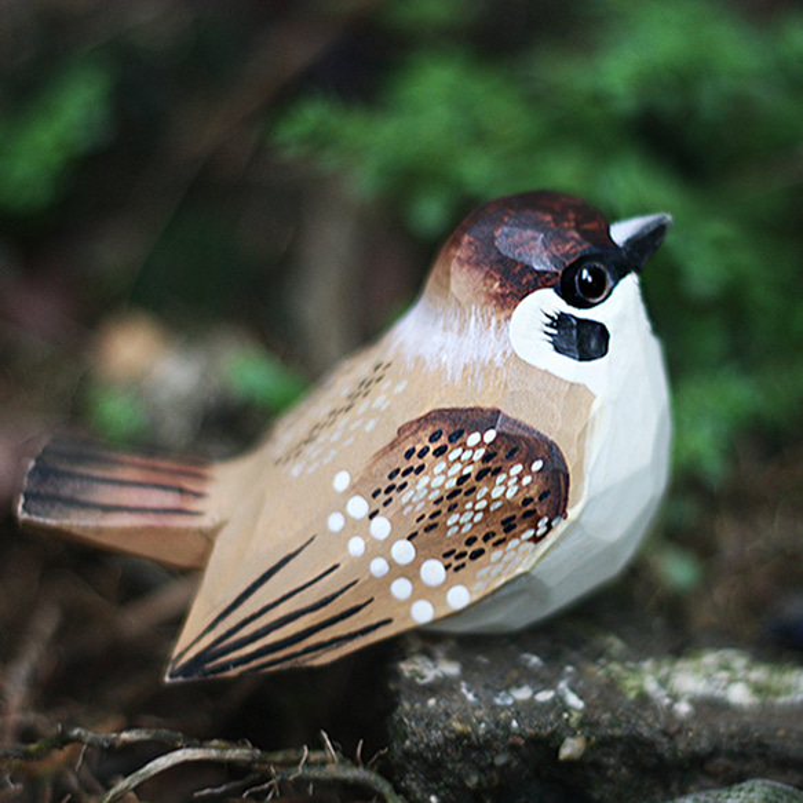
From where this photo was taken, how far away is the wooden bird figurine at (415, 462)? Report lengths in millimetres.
176 mm.
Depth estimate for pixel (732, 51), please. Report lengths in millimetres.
253 mm.
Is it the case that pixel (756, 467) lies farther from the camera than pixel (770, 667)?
Yes.
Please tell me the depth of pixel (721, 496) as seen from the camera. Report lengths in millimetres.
254 mm.
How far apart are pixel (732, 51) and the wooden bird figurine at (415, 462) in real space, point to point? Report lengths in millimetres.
130 mm.
